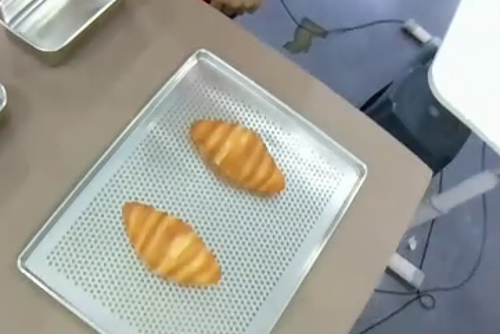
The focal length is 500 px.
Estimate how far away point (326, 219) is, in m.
0.675
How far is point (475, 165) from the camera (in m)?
1.755
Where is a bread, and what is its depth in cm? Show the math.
Location: (166, 243)
Opposite edges: (125, 204), (206, 285)
Size in pixels = √((206 − 125)² + (285 − 204)²) = 115 px
Physical size ≈ 14.1 cm
Distance from the camera = focal length × physical size / size in pixels = 500 × 14.1 / 115 = 61.3 cm
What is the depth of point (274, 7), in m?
1.849
